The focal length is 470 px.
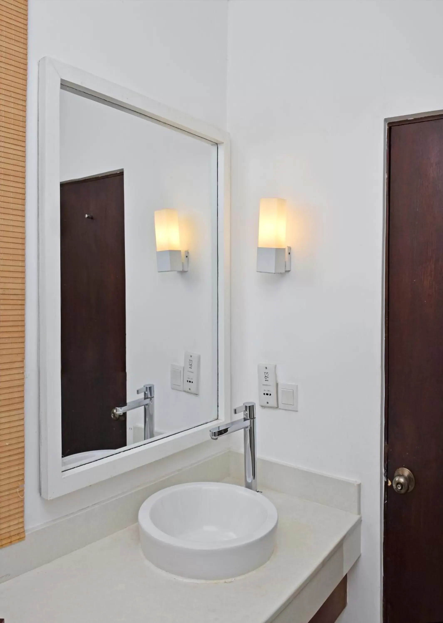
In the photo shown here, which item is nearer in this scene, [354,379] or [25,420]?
[25,420]

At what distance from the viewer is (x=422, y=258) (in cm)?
128

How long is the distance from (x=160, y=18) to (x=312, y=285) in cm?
90

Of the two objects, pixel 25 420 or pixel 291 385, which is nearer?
pixel 25 420

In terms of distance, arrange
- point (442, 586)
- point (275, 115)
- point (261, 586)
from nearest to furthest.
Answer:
1. point (261, 586)
2. point (442, 586)
3. point (275, 115)

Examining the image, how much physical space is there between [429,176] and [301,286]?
0.47m

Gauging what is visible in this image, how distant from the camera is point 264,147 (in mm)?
1547

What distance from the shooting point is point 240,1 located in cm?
159

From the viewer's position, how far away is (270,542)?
3.70 feet

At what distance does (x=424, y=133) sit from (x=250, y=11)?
29.7 inches

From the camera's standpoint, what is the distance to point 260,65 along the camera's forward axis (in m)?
1.55

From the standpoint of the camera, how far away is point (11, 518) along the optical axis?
101 cm

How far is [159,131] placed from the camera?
1385 millimetres

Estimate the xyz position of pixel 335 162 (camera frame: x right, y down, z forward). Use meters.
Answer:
(0.34, -0.45, 1.41)

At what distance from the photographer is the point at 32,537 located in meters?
1.05

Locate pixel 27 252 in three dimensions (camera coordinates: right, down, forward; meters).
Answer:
(-0.43, -0.13, 1.05)

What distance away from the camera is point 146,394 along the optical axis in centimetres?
137

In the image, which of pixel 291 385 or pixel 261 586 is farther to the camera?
pixel 291 385

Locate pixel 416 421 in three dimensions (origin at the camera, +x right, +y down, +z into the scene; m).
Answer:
(0.54, 0.30, 1.30)

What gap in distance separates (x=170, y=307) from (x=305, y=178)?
58cm

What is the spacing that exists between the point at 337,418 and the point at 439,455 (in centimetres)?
29

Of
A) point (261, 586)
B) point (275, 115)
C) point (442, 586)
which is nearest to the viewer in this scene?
point (261, 586)

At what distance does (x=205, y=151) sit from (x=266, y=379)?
0.78 meters
